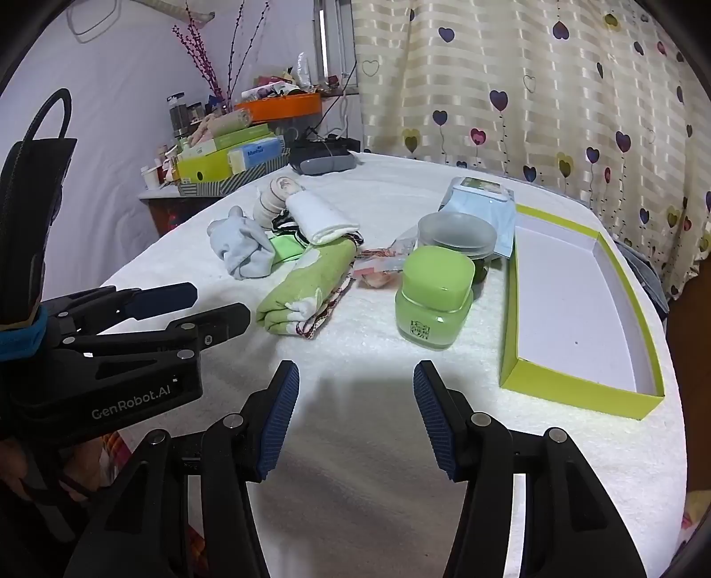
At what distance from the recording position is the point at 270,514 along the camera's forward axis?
0.11 m

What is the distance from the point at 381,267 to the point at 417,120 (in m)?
0.66

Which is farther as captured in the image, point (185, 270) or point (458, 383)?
point (185, 270)

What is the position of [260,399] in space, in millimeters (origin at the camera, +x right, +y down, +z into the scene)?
(-33, 36, 88)

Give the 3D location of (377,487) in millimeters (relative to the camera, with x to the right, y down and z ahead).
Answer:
(13, 104, 124)

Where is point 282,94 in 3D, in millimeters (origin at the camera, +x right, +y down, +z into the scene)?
(-221, -631, 657)

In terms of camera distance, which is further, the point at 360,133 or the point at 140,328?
the point at 360,133

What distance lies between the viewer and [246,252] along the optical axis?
0.26 m

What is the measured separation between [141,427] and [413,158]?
831mm

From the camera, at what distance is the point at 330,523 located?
108mm

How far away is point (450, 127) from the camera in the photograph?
62.4cm

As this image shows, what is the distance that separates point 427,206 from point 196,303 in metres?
0.34

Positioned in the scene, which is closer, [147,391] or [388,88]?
[147,391]

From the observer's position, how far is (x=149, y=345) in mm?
90

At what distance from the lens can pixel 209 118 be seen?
32.30 inches

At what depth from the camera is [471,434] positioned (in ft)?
0.23

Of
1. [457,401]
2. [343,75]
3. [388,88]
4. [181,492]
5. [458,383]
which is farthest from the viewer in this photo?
[343,75]

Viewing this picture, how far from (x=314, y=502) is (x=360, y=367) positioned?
97 mm

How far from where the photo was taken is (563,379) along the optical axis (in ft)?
0.42

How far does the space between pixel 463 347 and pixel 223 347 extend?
19.1 cm

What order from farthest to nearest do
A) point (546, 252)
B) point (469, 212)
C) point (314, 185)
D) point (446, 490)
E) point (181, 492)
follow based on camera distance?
1. point (314, 185)
2. point (546, 252)
3. point (469, 212)
4. point (446, 490)
5. point (181, 492)

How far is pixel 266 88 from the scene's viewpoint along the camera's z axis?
683mm

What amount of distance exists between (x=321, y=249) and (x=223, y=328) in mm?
133
